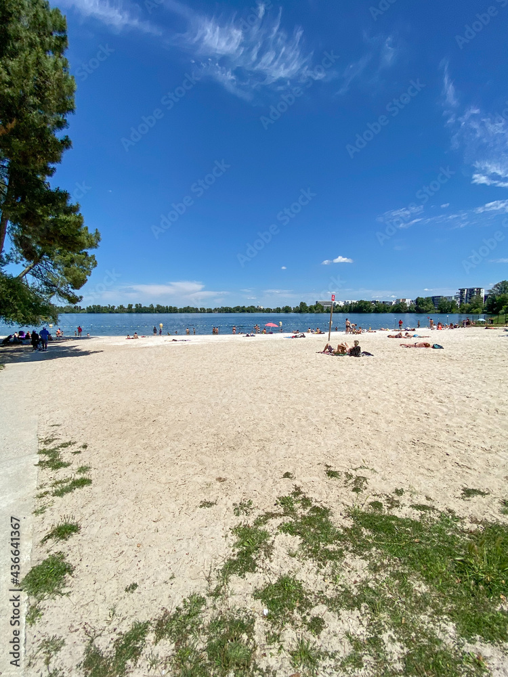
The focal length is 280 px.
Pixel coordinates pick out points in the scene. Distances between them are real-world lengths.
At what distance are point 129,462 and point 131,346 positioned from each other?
21267 mm

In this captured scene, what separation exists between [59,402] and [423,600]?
9581 millimetres

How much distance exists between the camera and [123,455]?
5.40 m

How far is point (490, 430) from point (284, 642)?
623cm

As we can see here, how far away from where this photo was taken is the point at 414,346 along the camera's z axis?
65.6 ft

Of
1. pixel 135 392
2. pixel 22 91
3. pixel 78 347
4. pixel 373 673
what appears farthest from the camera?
pixel 78 347

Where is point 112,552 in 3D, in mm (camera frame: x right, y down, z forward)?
(-1623, 2452, 3180)

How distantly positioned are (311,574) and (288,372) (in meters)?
9.25

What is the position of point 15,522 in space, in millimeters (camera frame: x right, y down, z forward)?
(-3083, 2390, 3600)

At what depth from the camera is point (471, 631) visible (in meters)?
2.31

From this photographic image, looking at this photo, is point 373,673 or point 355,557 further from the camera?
point 355,557

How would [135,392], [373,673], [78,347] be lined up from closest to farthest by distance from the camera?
1. [373,673]
2. [135,392]
3. [78,347]

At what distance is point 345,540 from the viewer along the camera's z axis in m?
3.30

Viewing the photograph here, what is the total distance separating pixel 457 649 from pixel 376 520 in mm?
1420

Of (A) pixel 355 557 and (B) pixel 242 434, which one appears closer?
(A) pixel 355 557

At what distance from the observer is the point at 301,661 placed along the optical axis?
214cm

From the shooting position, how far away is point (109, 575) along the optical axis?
2912mm

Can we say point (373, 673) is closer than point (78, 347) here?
Yes

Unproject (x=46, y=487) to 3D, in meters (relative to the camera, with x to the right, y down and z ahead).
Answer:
(-3.24, 2.33, 4.33)

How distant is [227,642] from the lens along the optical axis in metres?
2.28

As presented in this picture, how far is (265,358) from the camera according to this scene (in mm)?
16094

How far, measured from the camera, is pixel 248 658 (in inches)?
85.4

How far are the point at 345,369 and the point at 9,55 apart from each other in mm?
20876
